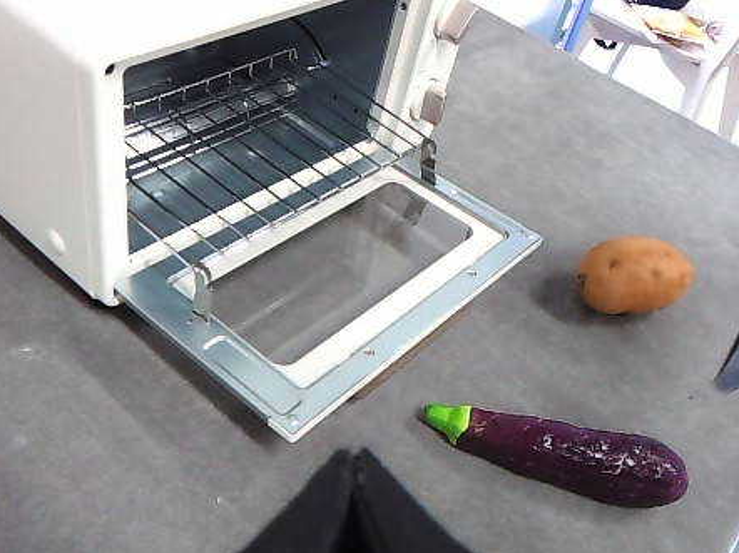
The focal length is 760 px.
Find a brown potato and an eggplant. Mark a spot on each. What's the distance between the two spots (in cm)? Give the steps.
Brown potato: at (636, 274), depth ≈ 58.8 cm
Eggplant: at (557, 455), depth ≈ 47.6 cm
Gap in the image plane ≈ 15.1 cm
Depth gap = 58.8 - 47.6 = 11.2 cm
Straight-line distance = sqrt(gap in the image plane^2 + depth gap^2) = sqrt(15.1^2 + 11.2^2) = 18.8 cm
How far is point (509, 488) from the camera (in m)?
0.489
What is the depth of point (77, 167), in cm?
42.6
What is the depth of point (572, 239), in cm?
68.7
